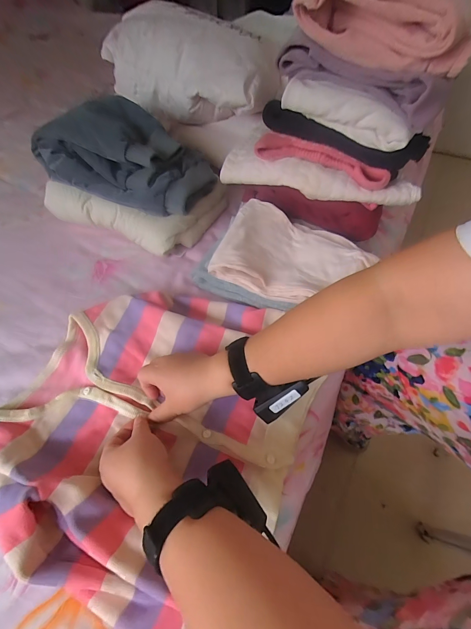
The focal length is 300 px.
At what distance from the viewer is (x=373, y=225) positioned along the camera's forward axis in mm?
487

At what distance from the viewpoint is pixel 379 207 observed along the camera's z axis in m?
0.483

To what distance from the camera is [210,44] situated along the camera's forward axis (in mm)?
579

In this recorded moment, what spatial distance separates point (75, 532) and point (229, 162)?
54.9 cm

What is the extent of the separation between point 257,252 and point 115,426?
31.7 centimetres

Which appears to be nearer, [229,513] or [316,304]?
[229,513]

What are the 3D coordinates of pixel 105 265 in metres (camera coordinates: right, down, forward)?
(-0.243, -0.091, 0.558)

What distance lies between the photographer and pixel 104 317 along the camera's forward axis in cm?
44.1

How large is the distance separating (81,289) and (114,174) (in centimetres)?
21.0

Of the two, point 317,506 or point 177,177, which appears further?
point 317,506

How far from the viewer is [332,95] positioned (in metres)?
0.420

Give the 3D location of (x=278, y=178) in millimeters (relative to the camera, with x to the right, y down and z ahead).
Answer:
(71, -224, 491)

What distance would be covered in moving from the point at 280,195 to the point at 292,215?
0.152ft

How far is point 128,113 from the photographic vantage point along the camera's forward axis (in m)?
0.527

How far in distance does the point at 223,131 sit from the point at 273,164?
0.239 metres

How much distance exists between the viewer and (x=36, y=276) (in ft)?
1.759

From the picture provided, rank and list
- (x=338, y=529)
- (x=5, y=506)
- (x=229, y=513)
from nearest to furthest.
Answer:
(x=229, y=513) < (x=5, y=506) < (x=338, y=529)

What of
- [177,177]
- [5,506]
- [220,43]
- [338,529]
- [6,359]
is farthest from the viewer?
[338,529]

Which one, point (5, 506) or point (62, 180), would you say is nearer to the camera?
point (5, 506)

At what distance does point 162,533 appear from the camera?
230 millimetres

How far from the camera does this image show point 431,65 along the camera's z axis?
0.359m

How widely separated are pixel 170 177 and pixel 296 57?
9.93 inches

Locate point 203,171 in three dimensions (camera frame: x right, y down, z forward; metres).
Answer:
(-0.058, -0.262, 0.550)
